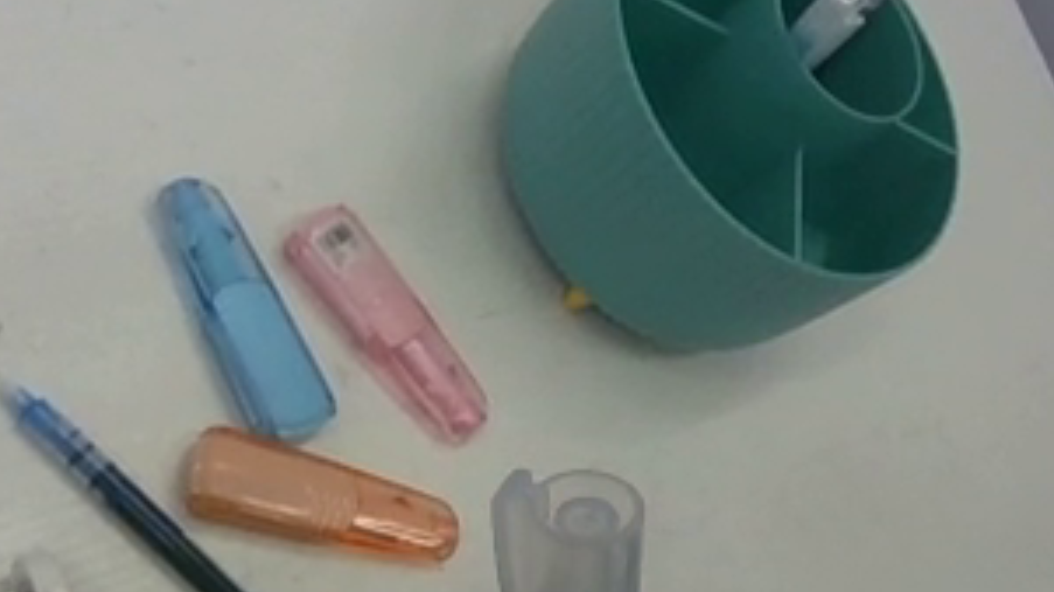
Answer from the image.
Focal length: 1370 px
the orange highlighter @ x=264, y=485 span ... 3.3 in
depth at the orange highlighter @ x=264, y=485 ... 15.5 in
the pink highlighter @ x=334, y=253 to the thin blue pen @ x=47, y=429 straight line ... 4.1 in
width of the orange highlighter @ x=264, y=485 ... 1.0 in
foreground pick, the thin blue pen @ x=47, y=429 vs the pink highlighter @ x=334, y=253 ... the thin blue pen
